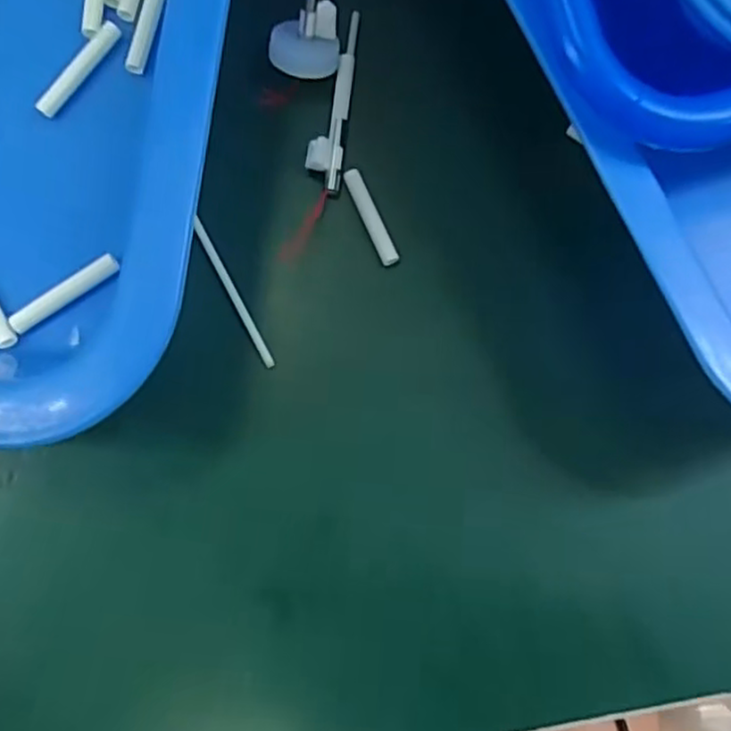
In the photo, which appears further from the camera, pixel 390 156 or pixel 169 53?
pixel 390 156

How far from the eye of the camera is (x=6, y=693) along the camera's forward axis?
0.644 feet

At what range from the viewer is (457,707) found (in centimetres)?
19.1

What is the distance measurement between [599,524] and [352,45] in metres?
0.16

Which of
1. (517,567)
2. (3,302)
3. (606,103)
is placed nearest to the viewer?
(606,103)

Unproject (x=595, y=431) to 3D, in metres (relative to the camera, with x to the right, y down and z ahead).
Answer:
(0.069, 0.020, 0.207)

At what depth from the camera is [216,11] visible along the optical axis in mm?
157

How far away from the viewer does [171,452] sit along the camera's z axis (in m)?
0.21

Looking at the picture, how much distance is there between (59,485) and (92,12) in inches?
5.16

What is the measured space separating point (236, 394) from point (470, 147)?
0.10 m

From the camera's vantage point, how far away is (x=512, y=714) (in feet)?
0.62

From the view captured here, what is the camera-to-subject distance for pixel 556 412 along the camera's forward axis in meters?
0.21

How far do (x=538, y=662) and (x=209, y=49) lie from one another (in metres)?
0.18

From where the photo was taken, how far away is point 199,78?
0.15m

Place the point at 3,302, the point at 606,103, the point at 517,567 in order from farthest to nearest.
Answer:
the point at 517,567, the point at 3,302, the point at 606,103

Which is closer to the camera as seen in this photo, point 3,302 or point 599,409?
point 3,302

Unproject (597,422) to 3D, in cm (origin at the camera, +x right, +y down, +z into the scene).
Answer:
(6.9, 1.7, 20.7)

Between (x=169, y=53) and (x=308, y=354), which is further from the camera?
(x=308, y=354)

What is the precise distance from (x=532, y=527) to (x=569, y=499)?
0.01 metres

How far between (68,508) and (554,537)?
0.14m

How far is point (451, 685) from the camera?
0.19 metres

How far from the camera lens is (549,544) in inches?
8.01

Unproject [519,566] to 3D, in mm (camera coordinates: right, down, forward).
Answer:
(45, 58, 202)
